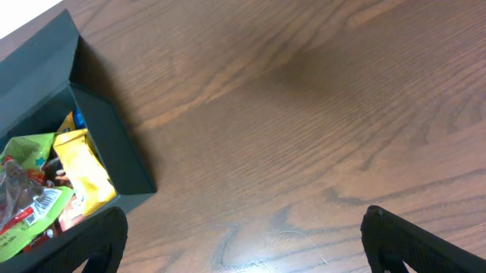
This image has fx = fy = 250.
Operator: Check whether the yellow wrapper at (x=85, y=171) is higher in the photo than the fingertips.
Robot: Yes.
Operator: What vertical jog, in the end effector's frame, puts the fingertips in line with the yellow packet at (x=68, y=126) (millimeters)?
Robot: Move 68 millimeters down.
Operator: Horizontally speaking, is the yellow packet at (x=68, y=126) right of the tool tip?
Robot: No
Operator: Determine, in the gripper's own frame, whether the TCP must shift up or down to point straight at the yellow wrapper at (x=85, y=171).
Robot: Shift down.
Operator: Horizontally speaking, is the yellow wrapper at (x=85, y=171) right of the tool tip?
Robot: No
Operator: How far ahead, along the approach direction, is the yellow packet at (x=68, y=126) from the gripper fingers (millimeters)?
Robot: 264 millimeters in the pointing direction.
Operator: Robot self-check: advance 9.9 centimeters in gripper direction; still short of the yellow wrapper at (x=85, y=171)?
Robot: Yes
